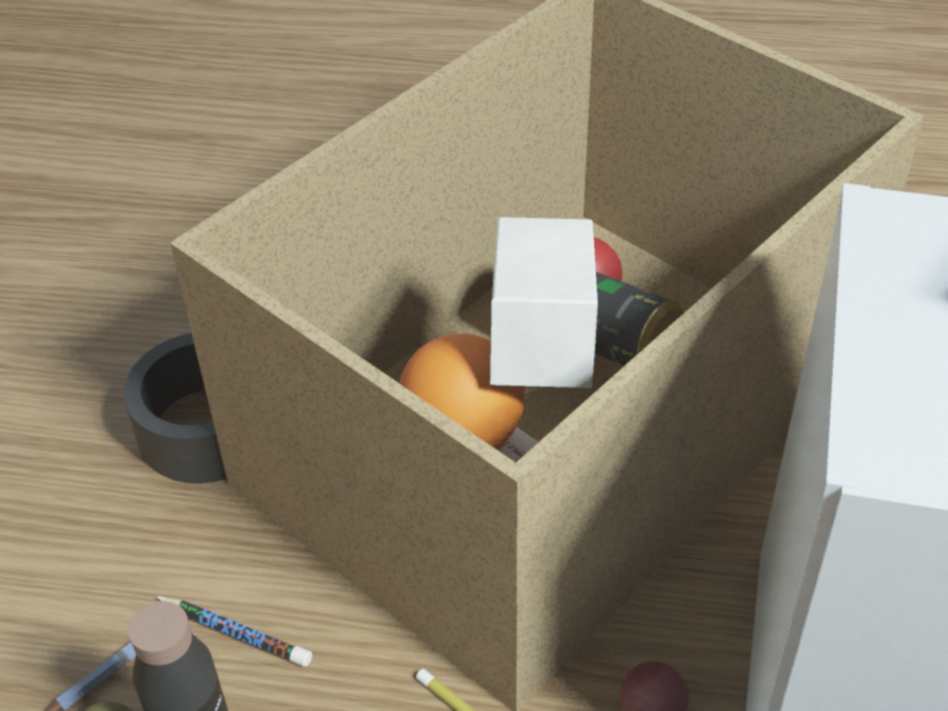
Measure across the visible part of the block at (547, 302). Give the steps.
Physical size ≈ 5.6 cm
Edges: (493, 300), (597, 304)
Apparent size = √((597 − 493)² + (304 − 300)²) = 104 px
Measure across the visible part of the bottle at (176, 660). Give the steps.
Physical size ≈ 4.0 cm
Edges: (132, 673), (208, 651)
Apparent size = √((208 − 132)² + (673 − 651)²) = 79 px
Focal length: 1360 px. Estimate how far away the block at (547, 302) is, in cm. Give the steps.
Depth = focal length × physical size / apparent size = 1360 × 5.6 / 104 = 73.2 cm
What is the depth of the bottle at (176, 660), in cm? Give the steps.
Depth = focal length × physical size / apparent size = 1360 × 4.0 / 79 = 68.9 cm
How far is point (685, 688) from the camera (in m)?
0.78
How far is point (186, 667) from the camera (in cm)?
70.3
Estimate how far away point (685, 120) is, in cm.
96.9
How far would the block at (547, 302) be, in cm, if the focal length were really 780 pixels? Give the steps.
Depth = focal length × physical size / apparent size = 780 × 5.6 / 104 = 42.0 cm
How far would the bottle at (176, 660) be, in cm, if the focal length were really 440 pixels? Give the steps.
Depth = focal length × physical size / apparent size = 440 × 4.0 / 79 = 22.3 cm
